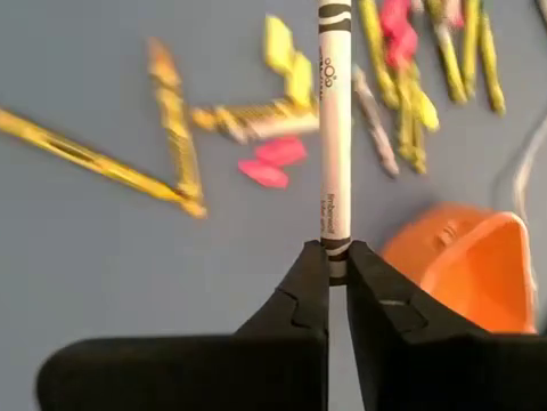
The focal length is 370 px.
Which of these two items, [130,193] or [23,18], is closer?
[23,18]

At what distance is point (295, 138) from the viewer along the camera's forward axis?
8.85 inches

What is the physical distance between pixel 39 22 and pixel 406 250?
0.808 ft

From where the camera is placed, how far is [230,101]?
209 mm

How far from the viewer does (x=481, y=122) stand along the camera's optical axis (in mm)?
286

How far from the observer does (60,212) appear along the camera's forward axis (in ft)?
0.641

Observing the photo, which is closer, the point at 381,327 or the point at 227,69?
the point at 381,327

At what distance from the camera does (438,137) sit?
274 millimetres

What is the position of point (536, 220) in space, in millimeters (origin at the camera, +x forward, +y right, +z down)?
(358, 268, 16)

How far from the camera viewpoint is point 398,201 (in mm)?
279

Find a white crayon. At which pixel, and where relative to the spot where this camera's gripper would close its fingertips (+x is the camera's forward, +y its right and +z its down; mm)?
[334, 126], offset (-14, -4, -39)

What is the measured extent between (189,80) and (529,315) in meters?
0.326

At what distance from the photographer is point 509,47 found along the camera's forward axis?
27.3cm

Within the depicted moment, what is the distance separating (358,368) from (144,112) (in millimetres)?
162

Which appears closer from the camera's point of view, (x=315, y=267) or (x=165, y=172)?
(x=315, y=267)

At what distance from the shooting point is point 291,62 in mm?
214

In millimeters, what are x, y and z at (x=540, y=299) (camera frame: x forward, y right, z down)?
(411, 314, 111)

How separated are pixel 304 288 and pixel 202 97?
153 mm
